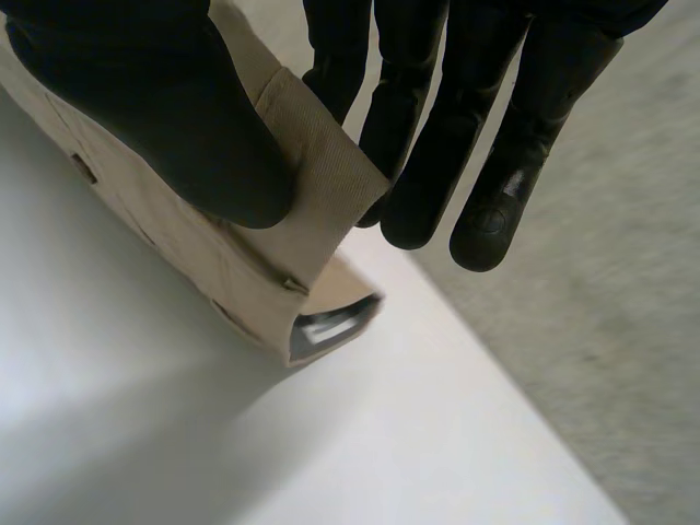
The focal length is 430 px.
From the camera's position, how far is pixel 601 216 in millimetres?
556

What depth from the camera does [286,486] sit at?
0.335 metres

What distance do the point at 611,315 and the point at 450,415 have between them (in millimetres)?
257

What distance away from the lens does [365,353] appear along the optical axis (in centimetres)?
47.9

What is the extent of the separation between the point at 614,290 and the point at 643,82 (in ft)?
0.853

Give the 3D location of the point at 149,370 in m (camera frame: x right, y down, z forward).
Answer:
(-0.149, 0.085, 0.326)

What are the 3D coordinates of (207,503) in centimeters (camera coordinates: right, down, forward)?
(-9.6, 16.9, 29.5)

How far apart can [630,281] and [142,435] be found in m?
0.569

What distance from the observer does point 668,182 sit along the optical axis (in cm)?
51.9

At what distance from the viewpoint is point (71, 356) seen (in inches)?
11.71

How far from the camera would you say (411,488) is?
15.92 inches

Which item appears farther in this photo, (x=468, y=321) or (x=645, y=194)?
(x=468, y=321)

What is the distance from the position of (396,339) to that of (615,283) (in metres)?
0.296

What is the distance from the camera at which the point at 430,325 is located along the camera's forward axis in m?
0.591

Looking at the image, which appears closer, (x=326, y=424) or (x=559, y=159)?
(x=326, y=424)

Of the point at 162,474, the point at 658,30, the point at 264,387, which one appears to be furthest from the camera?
the point at 658,30

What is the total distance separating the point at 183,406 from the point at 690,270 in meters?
0.579

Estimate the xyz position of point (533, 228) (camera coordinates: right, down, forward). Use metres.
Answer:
(0.260, -0.043, 0.597)

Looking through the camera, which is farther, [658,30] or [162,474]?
[658,30]

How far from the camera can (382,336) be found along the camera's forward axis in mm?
516

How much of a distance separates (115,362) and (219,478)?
0.113 metres

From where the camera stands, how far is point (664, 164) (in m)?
0.519

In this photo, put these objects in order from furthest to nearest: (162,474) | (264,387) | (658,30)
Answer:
(658,30) → (264,387) → (162,474)
